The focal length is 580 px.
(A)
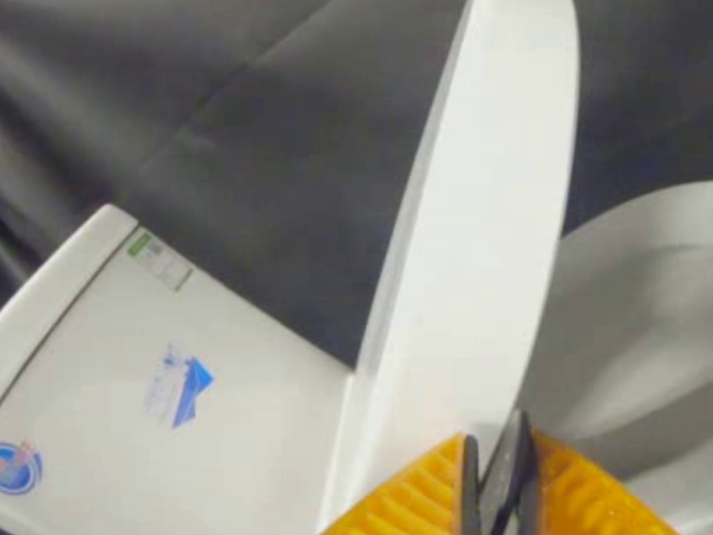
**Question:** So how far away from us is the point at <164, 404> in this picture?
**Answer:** That's 0.416 m.

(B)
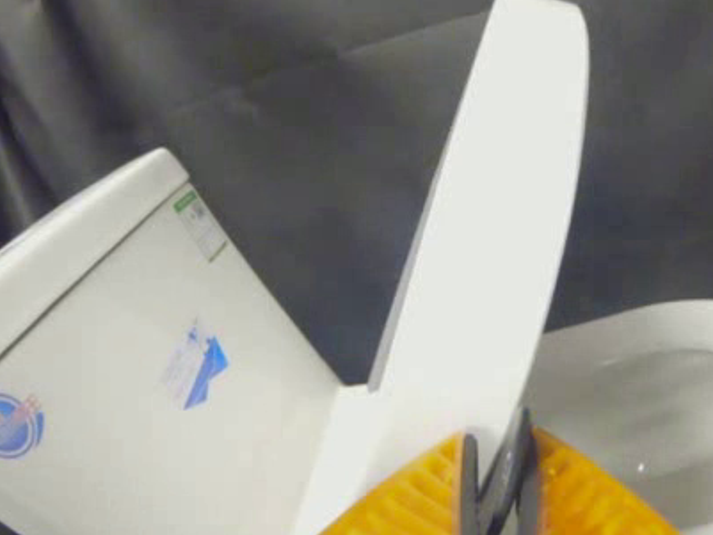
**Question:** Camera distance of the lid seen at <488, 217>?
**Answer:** I'd say 0.132 m.

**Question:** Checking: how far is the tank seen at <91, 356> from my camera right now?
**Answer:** It's about 0.332 m away.

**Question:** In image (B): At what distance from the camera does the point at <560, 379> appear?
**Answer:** I'd estimate 0.445 m.

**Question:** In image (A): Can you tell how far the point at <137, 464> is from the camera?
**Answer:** About 0.368 m.

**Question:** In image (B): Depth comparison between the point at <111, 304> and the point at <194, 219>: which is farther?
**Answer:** The farther one is the point at <194, 219>.

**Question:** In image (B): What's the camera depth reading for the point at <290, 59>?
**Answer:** It's roughly 0.658 m from the lens.

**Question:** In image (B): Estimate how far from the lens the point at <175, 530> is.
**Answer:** Roughly 0.326 m.

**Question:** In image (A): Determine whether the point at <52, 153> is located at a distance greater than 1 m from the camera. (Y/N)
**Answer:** N

